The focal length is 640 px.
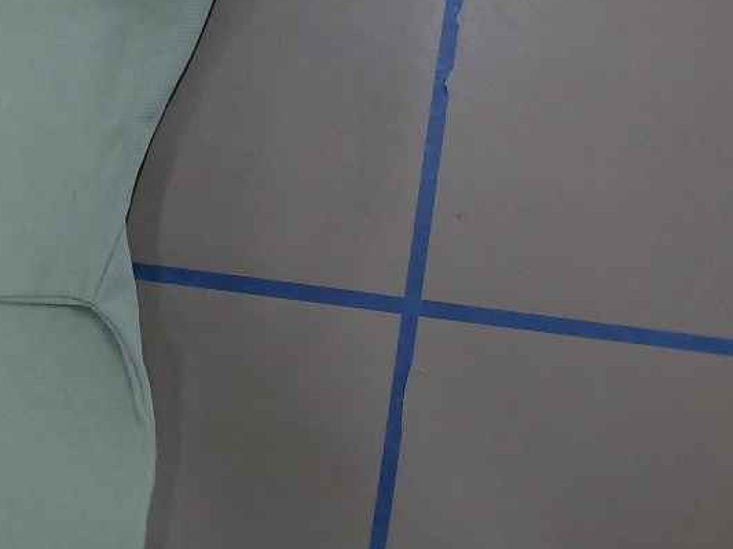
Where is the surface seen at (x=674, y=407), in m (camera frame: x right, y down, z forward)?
(0.184, 0.080, 0.390)

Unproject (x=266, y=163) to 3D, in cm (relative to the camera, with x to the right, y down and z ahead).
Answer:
(-5.9, -6.5, 37.0)

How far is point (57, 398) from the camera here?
0.361 m

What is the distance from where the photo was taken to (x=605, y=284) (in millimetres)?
385

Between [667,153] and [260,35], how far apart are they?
9.97 inches

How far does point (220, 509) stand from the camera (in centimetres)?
37.1

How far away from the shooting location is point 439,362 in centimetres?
37.8

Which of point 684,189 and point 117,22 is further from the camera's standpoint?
point 684,189

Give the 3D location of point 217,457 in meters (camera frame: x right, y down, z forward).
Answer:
(-0.086, 0.106, 0.370)

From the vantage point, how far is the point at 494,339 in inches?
14.98

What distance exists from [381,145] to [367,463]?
0.187m

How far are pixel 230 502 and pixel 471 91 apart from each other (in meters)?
0.280

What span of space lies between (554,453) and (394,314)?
0.126 metres

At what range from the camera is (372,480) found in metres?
0.377

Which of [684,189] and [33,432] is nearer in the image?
[33,432]

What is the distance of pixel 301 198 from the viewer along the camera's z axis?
371 millimetres

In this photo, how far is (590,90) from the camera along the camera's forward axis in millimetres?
382

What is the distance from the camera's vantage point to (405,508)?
1.241 feet

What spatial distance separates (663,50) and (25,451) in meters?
0.443

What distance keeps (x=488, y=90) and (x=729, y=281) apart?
18.5 centimetres
